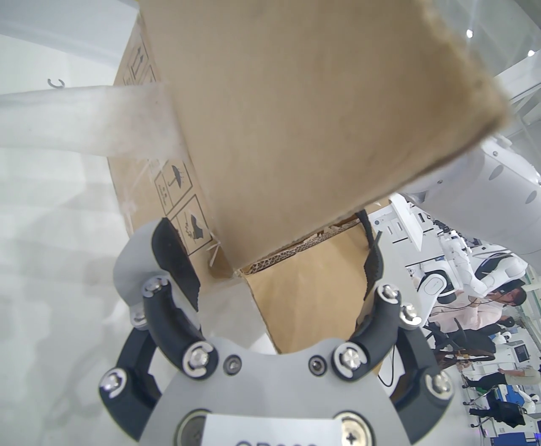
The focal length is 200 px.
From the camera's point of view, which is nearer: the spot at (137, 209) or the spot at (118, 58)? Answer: The spot at (137, 209).
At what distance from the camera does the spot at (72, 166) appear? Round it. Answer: 21 cm.
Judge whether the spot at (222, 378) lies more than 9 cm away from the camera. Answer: No.
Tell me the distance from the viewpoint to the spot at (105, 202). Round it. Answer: 22 cm.
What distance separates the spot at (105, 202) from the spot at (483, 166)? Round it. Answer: 42 cm.
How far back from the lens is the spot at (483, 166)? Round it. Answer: 20 cm.
